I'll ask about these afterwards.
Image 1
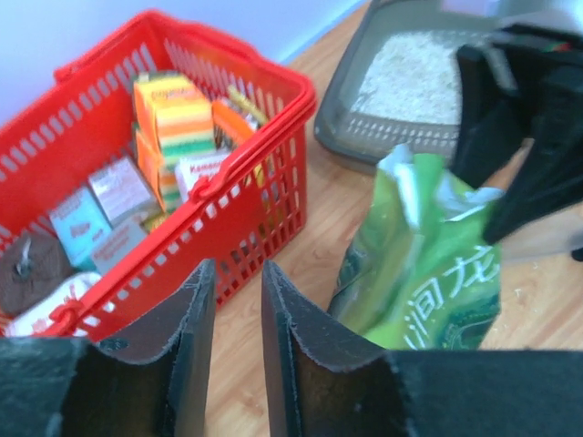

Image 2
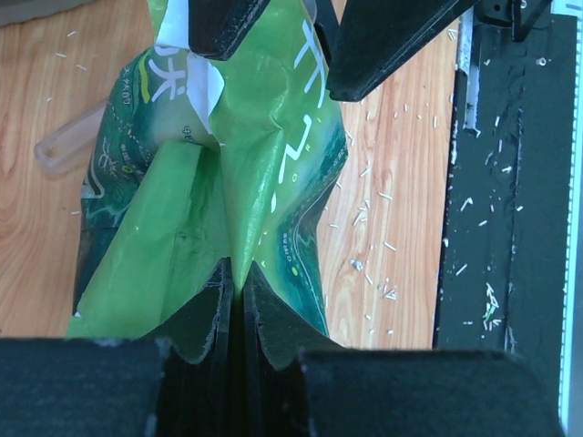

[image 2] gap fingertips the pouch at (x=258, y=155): 47 millimeters
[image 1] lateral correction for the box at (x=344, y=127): right
